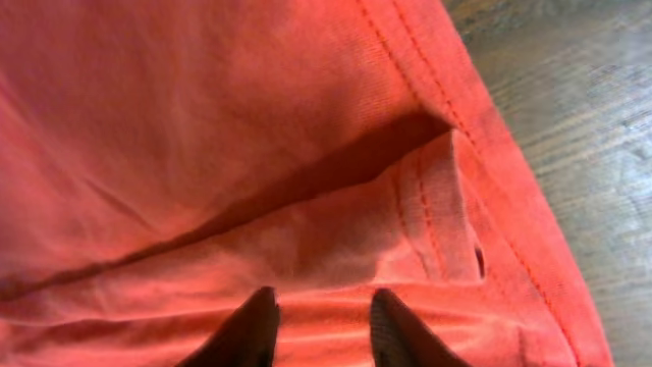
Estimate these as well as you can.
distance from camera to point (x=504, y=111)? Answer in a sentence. That's 84 millimetres.
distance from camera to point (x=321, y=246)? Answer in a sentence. That's 102 millimetres.
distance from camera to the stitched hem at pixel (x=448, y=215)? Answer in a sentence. That's 80 millimetres.
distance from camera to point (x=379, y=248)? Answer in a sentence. That's 91 millimetres.
